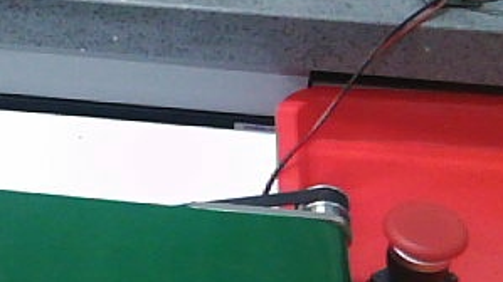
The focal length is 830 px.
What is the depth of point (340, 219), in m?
0.401
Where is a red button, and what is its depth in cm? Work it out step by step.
Position in the image: (426, 232)
Endpoints: (386, 232), (466, 232)
Size in the image = 466 - 386 = 80 px
Real size ≈ 3.6 cm
Depth = focal length · real size / size in the image = 830 · 3.6 / 80 = 37.4 cm
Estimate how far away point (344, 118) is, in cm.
55.3
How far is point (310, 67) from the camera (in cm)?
53.0
